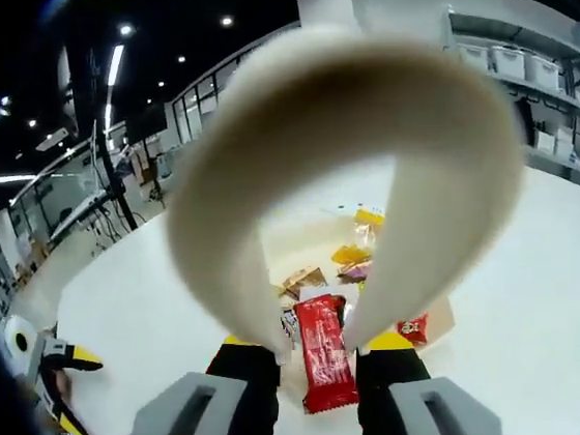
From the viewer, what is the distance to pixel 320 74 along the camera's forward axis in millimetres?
31

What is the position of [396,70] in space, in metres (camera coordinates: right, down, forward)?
(0.018, -0.028, 0.030)

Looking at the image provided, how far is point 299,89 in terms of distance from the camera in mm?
32

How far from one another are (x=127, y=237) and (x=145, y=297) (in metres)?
0.33

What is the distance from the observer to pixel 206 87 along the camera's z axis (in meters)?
4.12

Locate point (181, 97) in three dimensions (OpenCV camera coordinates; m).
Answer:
(-2.879, -3.088, 4.554)

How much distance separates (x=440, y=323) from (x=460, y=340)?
4.3 cm

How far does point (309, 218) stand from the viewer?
1.210 ft

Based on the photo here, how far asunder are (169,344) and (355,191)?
1.365ft

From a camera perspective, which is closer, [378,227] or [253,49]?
[378,227]

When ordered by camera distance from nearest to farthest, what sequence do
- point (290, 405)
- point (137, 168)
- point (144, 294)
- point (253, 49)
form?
point (290, 405) < point (144, 294) < point (253, 49) < point (137, 168)

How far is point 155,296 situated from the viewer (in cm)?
26.2

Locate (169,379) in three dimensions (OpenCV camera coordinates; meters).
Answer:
(-0.127, 0.156, 0.148)

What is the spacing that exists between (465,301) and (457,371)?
0.262ft

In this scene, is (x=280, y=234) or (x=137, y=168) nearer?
(x=280, y=234)

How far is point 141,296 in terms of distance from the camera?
264 millimetres

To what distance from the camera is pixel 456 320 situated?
0.14 metres

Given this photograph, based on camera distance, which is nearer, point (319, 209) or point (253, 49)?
point (319, 209)

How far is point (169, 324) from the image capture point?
21.3 cm

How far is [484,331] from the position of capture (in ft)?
0.39

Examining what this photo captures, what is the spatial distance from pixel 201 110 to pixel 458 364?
5.62 metres

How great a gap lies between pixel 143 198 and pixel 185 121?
2.25m

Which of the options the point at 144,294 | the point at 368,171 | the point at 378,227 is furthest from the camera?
the point at 368,171
